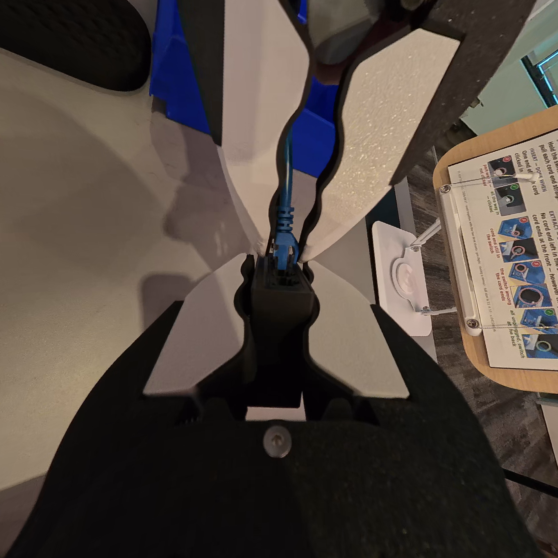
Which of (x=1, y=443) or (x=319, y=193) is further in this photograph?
(x=1, y=443)

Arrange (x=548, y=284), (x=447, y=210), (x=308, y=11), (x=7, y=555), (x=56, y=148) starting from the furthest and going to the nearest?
(x=447, y=210) → (x=548, y=284) → (x=56, y=148) → (x=308, y=11) → (x=7, y=555)

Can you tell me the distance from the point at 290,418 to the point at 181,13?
33.8 centimetres

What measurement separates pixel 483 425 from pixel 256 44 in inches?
111.70

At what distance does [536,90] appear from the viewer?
2985mm

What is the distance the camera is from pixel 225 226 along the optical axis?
29.8 cm

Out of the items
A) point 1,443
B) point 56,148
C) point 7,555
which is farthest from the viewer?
point 56,148

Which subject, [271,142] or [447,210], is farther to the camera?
[447,210]

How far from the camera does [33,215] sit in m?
0.204

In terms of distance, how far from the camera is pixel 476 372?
6.855 feet

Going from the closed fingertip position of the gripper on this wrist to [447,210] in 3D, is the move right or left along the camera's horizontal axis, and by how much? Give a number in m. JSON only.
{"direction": "right", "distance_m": 0.238}

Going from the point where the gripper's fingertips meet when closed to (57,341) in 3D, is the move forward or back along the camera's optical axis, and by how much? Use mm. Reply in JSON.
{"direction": "forward", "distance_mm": 53}

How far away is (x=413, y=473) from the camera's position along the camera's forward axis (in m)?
0.045

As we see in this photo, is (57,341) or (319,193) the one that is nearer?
(319,193)

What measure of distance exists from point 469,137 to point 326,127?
4.721m

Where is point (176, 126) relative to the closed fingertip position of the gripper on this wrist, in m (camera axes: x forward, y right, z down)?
(0.148, -0.127, -0.178)

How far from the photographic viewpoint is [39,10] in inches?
8.65

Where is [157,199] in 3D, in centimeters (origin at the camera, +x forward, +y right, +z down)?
(26.1, -13.6, -8.9)

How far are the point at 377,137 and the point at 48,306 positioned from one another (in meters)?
0.266

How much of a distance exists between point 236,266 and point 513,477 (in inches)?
44.69

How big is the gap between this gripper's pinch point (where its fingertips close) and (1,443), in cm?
24.0

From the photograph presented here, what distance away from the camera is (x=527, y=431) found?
93.33 inches

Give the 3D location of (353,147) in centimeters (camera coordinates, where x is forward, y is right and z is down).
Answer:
(8.3, 2.7, -4.7)

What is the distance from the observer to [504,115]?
129.10 inches

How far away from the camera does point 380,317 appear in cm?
8.6

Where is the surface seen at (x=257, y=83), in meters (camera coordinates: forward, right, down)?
(0.074, -0.007, -0.062)

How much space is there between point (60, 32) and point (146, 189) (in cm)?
15.7
